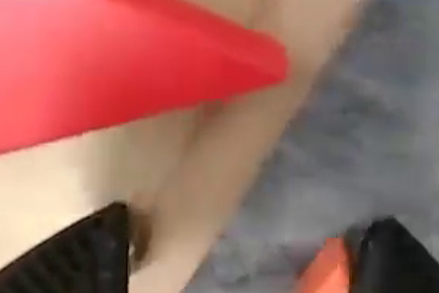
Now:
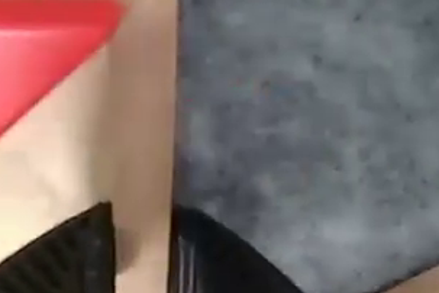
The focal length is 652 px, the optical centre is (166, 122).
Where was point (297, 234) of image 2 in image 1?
out of view
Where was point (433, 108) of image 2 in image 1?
out of view
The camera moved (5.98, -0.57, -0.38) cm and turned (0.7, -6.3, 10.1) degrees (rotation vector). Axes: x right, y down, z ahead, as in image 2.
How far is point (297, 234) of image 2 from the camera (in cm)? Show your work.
Match in image 1: out of view, so can't triangulate
Depth by eye ~ 12.2 cm
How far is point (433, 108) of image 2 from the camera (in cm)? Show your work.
Match in image 1: out of view, so can't triangulate
Depth by eye ~ 10.6 cm
